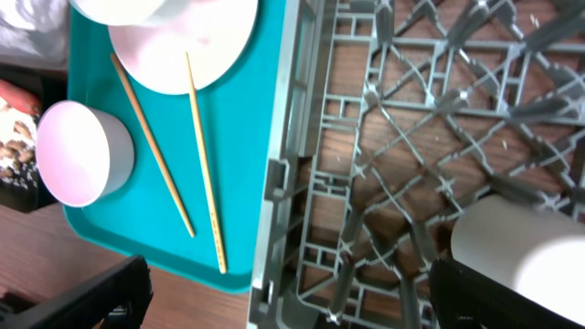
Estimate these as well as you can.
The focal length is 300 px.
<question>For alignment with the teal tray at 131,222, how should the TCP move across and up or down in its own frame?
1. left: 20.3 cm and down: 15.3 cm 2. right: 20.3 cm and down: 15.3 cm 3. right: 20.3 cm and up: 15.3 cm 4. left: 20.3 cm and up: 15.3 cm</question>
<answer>1</answer>
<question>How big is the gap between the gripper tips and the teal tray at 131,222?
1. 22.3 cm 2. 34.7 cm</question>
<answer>2</answer>
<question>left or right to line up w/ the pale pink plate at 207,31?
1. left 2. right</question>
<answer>1</answer>
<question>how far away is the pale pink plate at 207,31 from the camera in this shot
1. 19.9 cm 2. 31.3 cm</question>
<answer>2</answer>
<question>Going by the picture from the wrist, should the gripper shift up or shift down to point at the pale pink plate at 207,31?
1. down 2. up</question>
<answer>2</answer>
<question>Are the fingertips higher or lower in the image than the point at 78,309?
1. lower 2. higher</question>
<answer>2</answer>
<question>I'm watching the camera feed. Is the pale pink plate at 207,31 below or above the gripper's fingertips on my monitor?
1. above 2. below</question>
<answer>1</answer>
